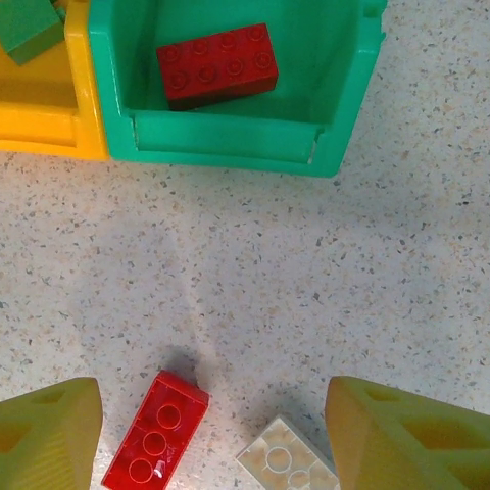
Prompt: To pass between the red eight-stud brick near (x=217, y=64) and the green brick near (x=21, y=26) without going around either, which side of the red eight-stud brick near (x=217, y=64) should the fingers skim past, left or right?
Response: Left

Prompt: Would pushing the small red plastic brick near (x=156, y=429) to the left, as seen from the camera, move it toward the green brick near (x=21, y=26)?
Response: Yes

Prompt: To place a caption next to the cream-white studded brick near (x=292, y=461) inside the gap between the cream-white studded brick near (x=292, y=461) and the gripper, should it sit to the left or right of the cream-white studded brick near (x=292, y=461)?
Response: Left

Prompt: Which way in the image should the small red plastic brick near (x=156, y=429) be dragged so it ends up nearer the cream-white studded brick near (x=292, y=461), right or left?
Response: Right

